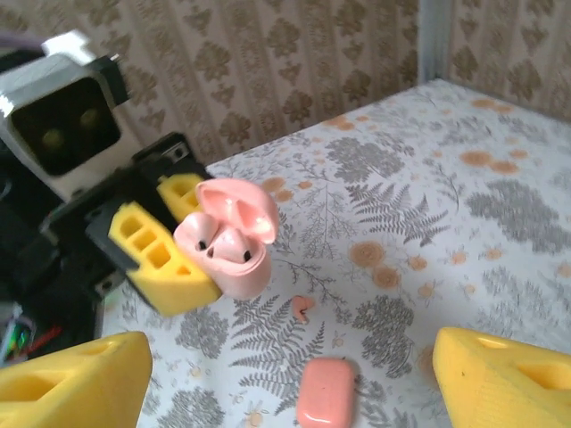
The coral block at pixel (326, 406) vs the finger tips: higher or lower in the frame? lower
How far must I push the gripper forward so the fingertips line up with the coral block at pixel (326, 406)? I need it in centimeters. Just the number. 11.2
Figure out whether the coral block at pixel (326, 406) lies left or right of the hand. right
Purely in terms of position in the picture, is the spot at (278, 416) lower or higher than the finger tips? lower
